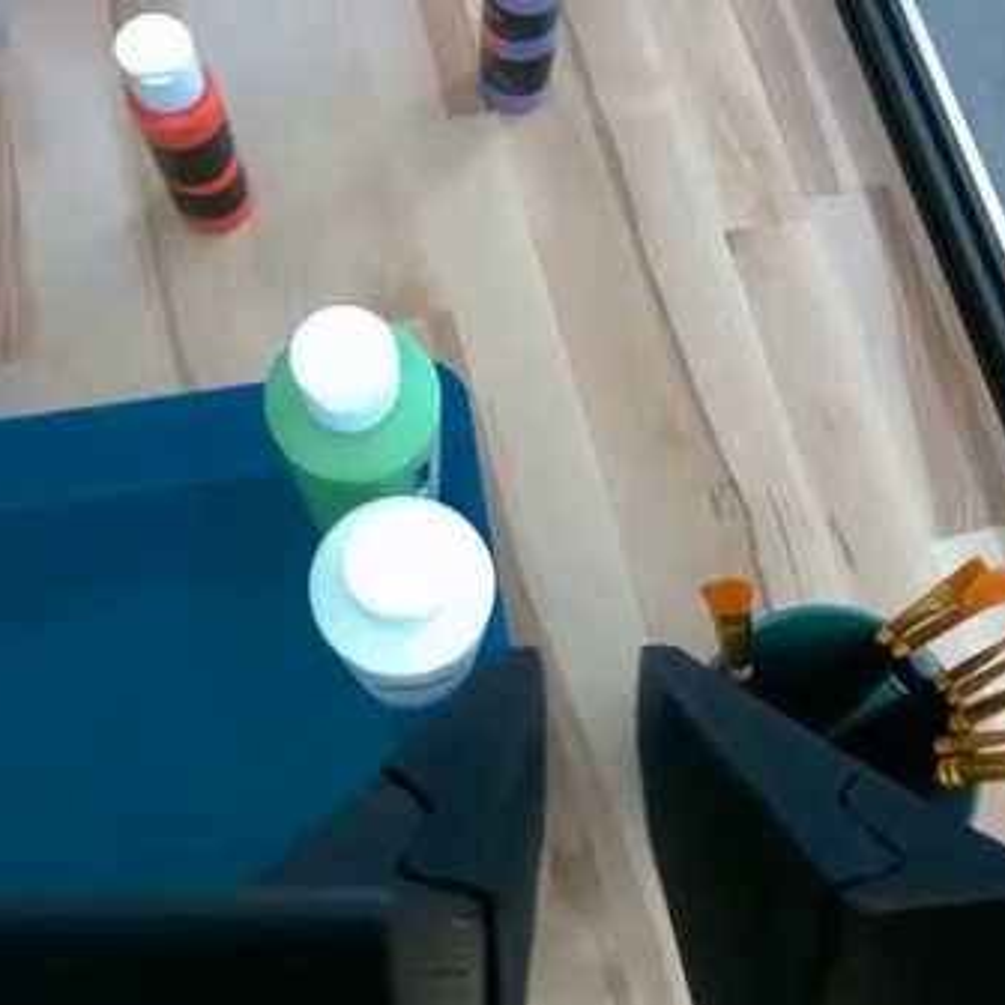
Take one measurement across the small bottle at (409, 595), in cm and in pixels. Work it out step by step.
Actual size ≈ 4.9 cm
Edge pixels: (339, 652), (482, 538)
Size in the image = √((482 − 339)² + (652 − 538)²) = 183 px
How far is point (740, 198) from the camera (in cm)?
45.6
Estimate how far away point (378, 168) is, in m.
0.448
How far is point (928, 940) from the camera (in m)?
0.048
